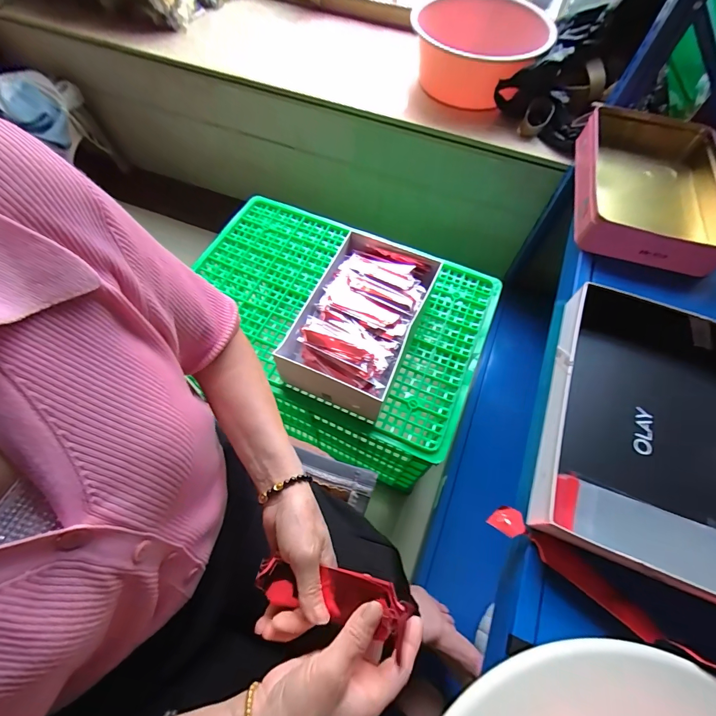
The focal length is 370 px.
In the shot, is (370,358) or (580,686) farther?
(370,358)

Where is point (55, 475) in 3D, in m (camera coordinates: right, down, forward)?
(-0.161, 0.063, 0.195)

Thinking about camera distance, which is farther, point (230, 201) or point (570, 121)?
point (230, 201)

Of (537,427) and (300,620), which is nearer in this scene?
(300,620)

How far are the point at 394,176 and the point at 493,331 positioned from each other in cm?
59.3

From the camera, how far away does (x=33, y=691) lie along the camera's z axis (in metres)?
0.22

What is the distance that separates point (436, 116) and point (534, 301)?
0.64 metres

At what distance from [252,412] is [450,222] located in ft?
3.44

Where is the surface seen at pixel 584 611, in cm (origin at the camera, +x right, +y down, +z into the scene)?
(21.1, 23.6, 34.1)

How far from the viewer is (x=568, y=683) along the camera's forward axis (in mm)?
307

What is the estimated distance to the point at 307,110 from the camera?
108.7 cm

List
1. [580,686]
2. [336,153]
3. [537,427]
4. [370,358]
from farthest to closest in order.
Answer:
[336,153]
[370,358]
[537,427]
[580,686]

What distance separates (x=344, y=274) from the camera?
2.339 feet

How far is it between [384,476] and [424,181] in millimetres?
868

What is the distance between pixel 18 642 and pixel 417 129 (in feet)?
3.75

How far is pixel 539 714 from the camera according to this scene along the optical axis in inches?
11.66

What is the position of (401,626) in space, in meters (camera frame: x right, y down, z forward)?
(0.033, 0.202, 0.275)

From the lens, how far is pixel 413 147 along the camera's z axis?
3.363 ft

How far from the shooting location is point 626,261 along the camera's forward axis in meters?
0.55

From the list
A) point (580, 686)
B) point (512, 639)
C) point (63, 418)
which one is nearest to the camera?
point (63, 418)

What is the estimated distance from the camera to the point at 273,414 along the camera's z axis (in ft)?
1.24

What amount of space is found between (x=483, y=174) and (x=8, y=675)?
1.17 metres

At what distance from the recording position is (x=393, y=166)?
112.5 centimetres
